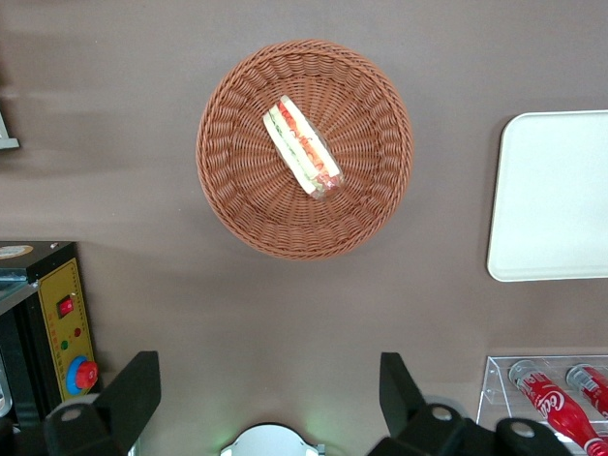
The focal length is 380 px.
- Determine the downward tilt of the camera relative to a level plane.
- Approximately 74°.
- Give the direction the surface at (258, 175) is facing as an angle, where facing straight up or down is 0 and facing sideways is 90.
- Approximately 2°.
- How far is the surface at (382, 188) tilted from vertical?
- Approximately 29°.
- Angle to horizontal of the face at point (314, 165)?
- Approximately 40°.
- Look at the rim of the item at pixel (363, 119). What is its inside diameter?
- Approximately 272mm.
